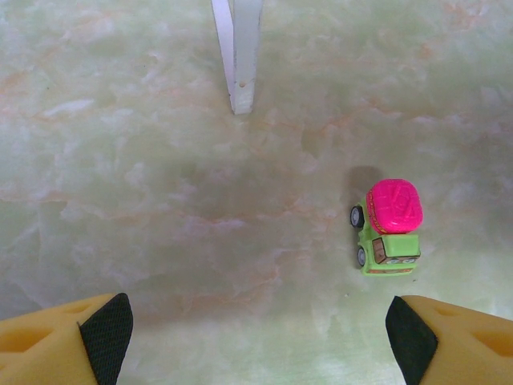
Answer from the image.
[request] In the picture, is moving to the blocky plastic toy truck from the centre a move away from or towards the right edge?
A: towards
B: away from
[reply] A: towards
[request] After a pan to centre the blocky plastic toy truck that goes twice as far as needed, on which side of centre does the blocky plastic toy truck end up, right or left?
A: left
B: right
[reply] A: left
